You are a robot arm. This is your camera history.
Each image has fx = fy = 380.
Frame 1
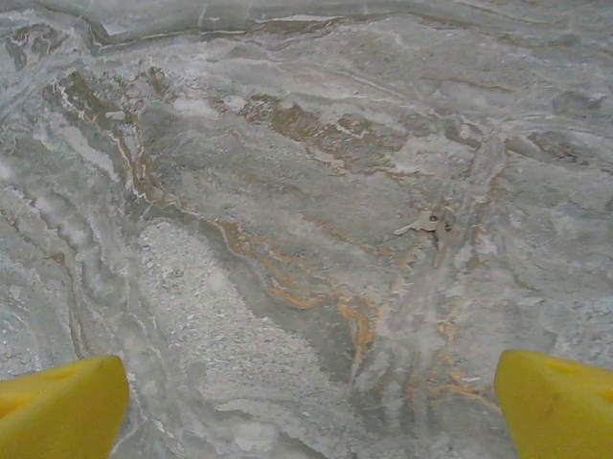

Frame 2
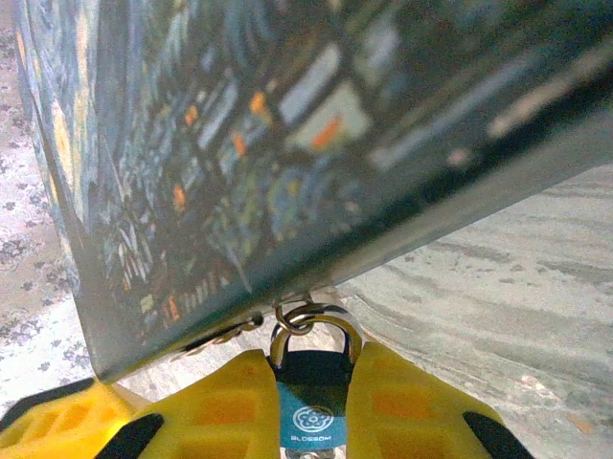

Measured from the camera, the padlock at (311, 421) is 9.1 cm away.
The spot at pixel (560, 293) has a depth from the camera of 8.1 cm.
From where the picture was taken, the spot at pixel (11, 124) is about 53.8 cm away.
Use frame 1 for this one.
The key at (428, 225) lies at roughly 23.8 cm from the camera.
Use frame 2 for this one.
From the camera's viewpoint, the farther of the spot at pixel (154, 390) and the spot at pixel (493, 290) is the spot at pixel (154, 390).
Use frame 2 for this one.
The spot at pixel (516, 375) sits 9.2 cm from the camera.
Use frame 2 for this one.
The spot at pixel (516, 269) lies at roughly 8.8 cm from the camera.
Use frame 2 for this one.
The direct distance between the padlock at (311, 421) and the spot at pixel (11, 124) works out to 65.2 cm.
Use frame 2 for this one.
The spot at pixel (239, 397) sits 7.2 cm from the camera.
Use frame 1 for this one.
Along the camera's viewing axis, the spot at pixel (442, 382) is 20.9 cm out.
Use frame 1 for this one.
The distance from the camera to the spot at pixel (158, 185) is 26.4 cm.
